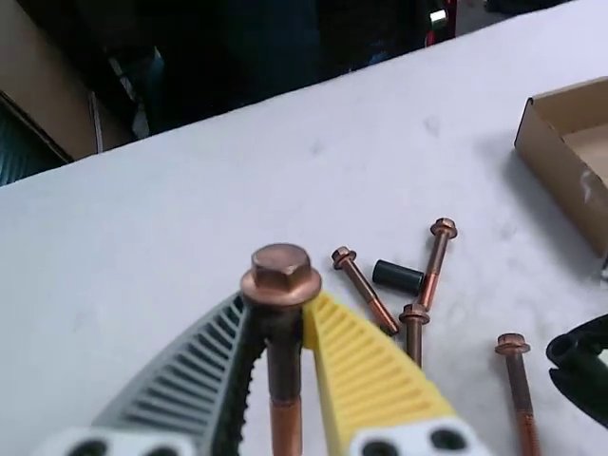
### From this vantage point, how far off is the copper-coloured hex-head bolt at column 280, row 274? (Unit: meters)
0.112 m.

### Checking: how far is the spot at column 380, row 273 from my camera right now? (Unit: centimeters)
30.9 cm.

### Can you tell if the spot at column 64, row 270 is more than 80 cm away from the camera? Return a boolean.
False

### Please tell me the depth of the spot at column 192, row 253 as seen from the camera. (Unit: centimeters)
36.5 cm.

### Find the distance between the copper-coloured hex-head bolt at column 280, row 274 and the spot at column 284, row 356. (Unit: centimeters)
2.6 cm.

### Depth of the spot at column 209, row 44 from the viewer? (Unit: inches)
19.6 in.

